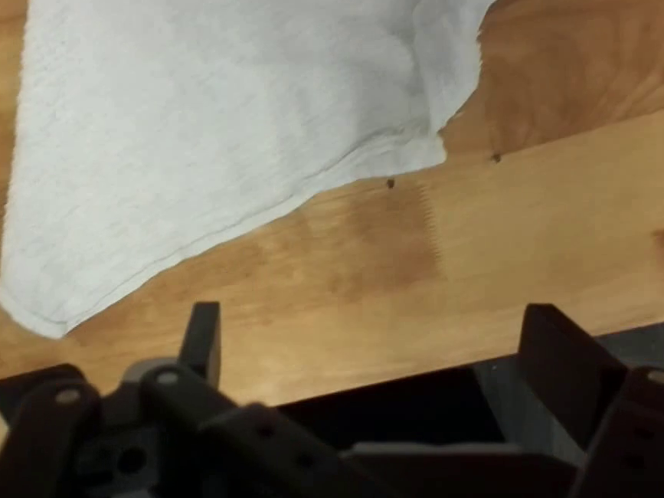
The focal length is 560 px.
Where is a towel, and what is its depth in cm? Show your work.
Pixel: (217, 112)
Endpoints: (14, 152), (444, 152)
Size in pixels = 444 − 14 = 430 px
Real size ≈ 26.3 cm
Distance = focal length × real size / size in pixels = 560 × 26.3 / 430 = 34.3 cm
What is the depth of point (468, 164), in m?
0.341
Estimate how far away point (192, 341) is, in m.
0.133
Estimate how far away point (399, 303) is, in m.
0.385
